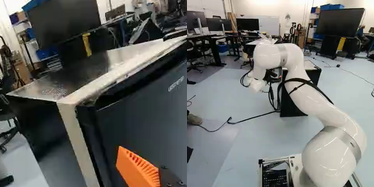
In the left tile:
Of the pale edge strip at (86, 171) and the dark door at (165, 113), the more distant from the viewpoint is the dark door.
The estimated depth of the spot at pixel (91, 25) from the camera is 306.9 centimetres.
Seen from the camera, the spot at pixel (105, 158) lies at a depth of 27.2 centimetres.
The spot at pixel (110, 10) appears at a camera distance of 705.0 centimetres.
Looking through the camera, the spot at pixel (116, 10) is about 714.9 centimetres away.
The camera's distance to the spot at pixel (80, 30) is greater than its distance to the spot at pixel (170, 133) by 275.9 centimetres.
The dark door at (165, 113) and the pale edge strip at (86, 171) sit about 20.0 centimetres from each other.
